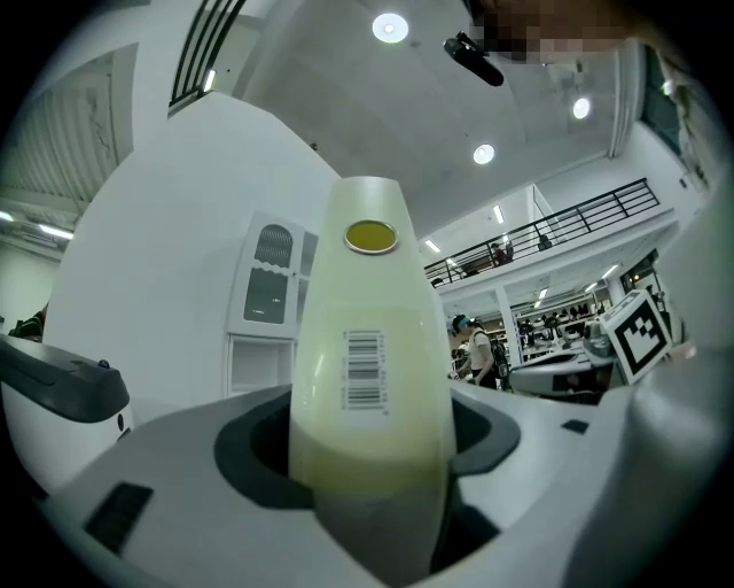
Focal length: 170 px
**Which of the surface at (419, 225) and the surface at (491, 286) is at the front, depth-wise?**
the surface at (491, 286)

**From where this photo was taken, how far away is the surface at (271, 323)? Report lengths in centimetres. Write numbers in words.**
seventy-one centimetres

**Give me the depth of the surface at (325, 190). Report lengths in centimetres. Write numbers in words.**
one hundred sixty-five centimetres

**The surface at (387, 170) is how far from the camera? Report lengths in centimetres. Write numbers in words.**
three hundred ninety-eight centimetres

